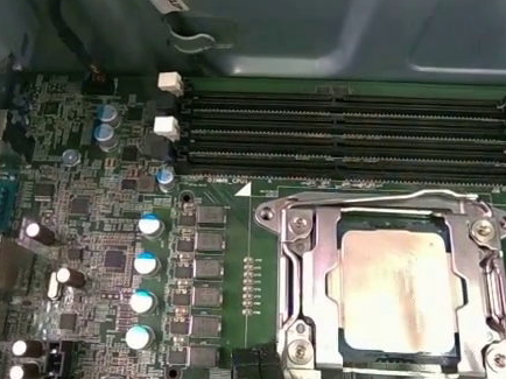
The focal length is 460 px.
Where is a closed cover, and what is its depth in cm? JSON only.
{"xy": [315, 233], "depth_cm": 17.6}
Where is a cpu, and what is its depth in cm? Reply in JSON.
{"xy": [395, 288], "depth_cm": 16.6}
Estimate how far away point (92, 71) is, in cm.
18.9
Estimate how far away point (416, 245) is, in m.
0.17
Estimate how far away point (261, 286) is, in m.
0.17
